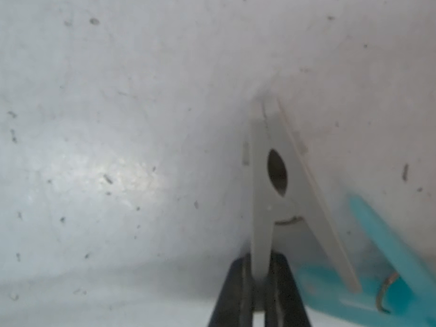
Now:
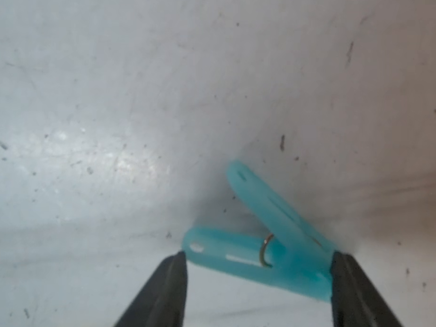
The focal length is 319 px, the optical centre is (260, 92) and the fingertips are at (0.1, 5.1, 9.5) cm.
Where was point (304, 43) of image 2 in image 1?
[435, 65]
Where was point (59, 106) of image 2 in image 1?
[170, 137]
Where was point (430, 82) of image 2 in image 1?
out of view
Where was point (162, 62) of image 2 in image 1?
[282, 88]
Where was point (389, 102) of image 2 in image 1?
out of view
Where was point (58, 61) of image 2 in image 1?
[173, 89]
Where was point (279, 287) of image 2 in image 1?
out of view
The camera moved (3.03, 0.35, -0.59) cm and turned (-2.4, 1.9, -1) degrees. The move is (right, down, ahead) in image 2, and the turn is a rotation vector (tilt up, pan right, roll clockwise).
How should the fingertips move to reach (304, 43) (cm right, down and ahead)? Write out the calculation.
Match in image 1: (435, 65)
Lens distortion: small
Without the rotation = (435, 65) rotated by (2.4, -1.9, 1) degrees = (423, 55)
Parallax in x = 423 − 304 = 119 px
Pixels from centre = 423 − 260 = 163 px
Depth = (focal length × move right − pixels from centre × move ahead) ÷ parallax = (319 × 3.03 − 163 × (-0.59)) ÷ 119 = (966.57 − (-96.17)) ÷ 119 = 1062.74 ÷ 119 = 8.9 cm
Right of the camera = (x − centre x) × depth ÷ focal length = (304 − 260) × 8.9 ÷ 319 = 1.2 cm
Down from the camera = (y − centre y) × depth ÷ focal length = (43 − 92) × 8.9 ÷ 319 = -1.4 cm
From the fingertips = (right, down, depth) − fingertips = (1.2, -1.4, 8.9) − (0.1, 5.1, 9.5) = (1.1, -6.5, -0.6) cm
Would closing now pinch that exact spot? no
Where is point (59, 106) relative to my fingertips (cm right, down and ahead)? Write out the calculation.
Match in image 1: (170, 137)
Lens distortion: small
Without the rotation = (170, 137) rotated by (2.4, -1.9, 1) degrees = (158, 122)
Parallax in x = 158 − 59 = 99 px
Pixels from centre = 158 − 260 = -102 px
Depth = (focal length × move right − pixels from centre × move ahead) ÷ parallax = (319 × 3.03 − (-102) × (-0.59)) ÷ 99 = (966.57 − 60.18) ÷ 99 = 906.39 ÷ 99 = 9.2 cm
Right of the camera = (x − centre x) × depth ÷ focal length = (59 − 260) × 9.2 ÷ 319 = -5.8 cm
Down from the camera = (y − centre y) × depth ÷ focal length = (106 − 92) × 9.2 ÷ 319 = 0.4 cm
From the fingertips = (right, down, depth) − fingertips = (-5.8, 0.4, 9.2) − (0.1, 5.1, 9.5) = (-5.9, -4.7, -0.3) cm
Would closing now pinch that exact spot? no
